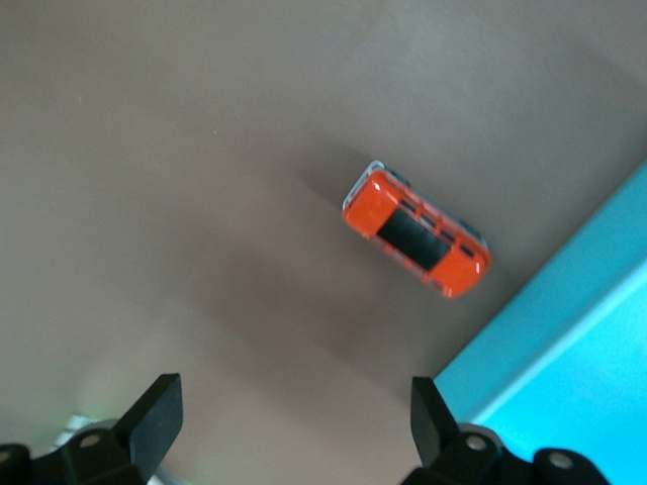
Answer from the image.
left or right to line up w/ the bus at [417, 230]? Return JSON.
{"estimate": "right"}
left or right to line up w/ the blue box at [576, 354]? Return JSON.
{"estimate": "right"}
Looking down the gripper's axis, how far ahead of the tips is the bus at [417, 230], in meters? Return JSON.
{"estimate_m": 0.126}
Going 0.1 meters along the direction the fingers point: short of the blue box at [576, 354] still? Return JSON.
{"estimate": true}
